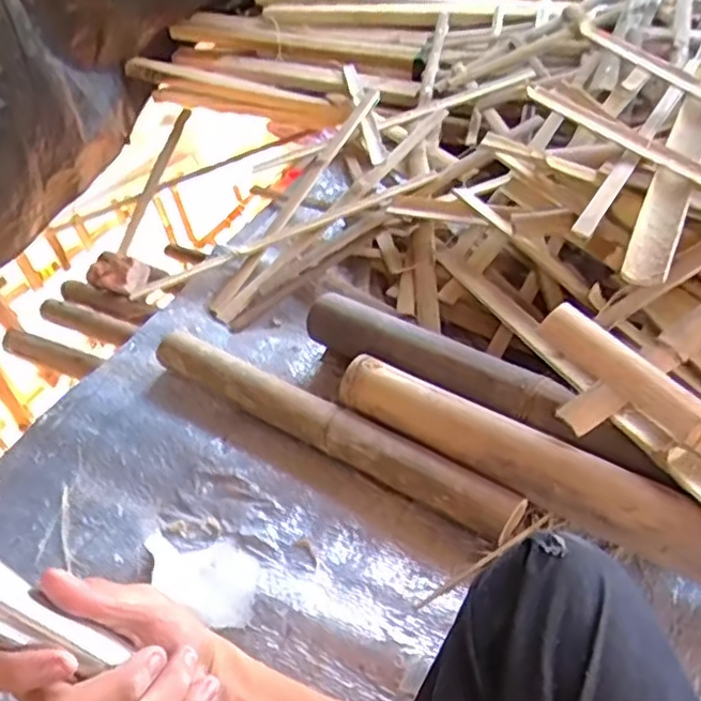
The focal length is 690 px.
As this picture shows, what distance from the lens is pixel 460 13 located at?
4.355 feet

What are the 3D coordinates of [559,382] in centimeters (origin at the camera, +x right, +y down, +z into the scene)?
(22.8, 3.5, 75.3)

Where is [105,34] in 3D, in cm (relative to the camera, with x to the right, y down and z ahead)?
(-48.5, -62.4, 137.7)

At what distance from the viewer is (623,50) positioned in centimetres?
92.7

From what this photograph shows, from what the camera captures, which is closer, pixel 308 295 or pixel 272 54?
pixel 308 295

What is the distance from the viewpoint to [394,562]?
0.698m

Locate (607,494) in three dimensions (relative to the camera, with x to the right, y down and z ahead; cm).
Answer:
(24.2, 13.6, 64.7)

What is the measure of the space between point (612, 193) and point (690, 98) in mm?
231

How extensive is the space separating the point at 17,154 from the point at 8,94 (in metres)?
0.101

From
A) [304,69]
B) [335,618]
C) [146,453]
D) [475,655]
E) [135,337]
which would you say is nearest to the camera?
[475,655]

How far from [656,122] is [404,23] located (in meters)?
0.643

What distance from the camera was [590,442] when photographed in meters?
0.695

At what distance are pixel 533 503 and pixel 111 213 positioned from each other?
4.492 feet

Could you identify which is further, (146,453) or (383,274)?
(383,274)

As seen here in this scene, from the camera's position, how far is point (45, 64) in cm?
116.4

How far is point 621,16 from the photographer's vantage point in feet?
3.450

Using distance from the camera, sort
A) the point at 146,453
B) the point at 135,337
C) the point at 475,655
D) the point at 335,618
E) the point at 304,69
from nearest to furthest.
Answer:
the point at 475,655
the point at 335,618
the point at 146,453
the point at 135,337
the point at 304,69

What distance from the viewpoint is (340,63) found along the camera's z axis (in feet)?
4.543

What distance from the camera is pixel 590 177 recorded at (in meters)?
0.857

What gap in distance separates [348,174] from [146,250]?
2.499ft

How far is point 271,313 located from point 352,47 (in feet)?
2.295

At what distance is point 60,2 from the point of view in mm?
1242
